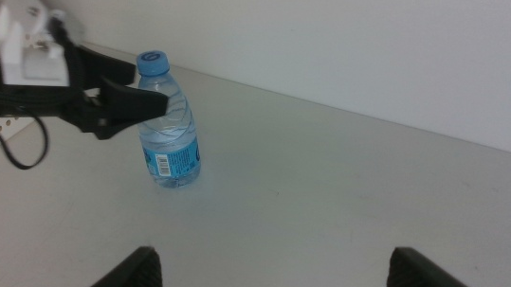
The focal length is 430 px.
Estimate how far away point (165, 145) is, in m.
0.486
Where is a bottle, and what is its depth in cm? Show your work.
Location: (168, 133)
Edge pixels: (152, 51), (177, 187)
Span in the image = sqrt((177 - 152)^2 + (187 - 51)^2) = 138 px
Actual span: about 16.7 cm
Depth = focal length * actual span / span in the image = 430 * 16.7 / 138 = 52.0 cm
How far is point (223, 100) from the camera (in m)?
0.698
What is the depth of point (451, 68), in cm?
54.6
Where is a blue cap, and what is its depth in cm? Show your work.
Location: (153, 62)
Edge pixels: (138, 67), (167, 59)
Span in the image = sqrt((167 - 138)^2 + (67 - 59)^2) = 30 px
Actual span: about 3.1 cm
Depth = focal length * actual span / span in the image = 430 * 3.1 / 30 = 44.4 cm
